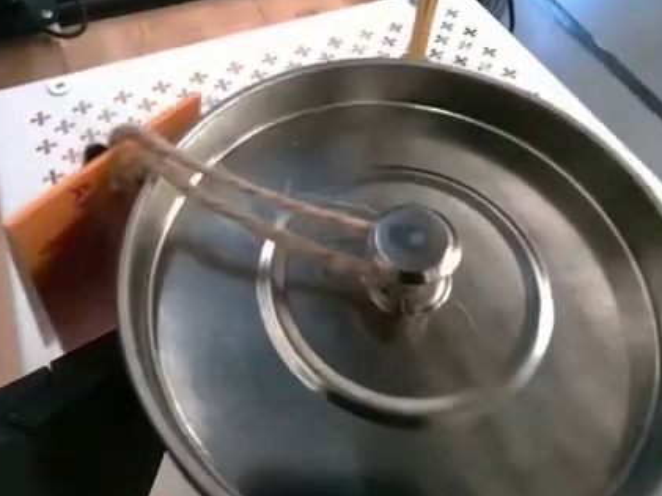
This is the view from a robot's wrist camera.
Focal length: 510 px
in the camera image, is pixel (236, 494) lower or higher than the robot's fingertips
Lower.
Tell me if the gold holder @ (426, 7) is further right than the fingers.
Yes.
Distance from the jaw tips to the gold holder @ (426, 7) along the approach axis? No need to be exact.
Approx. 3 inches.
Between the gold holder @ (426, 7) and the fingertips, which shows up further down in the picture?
The fingertips.
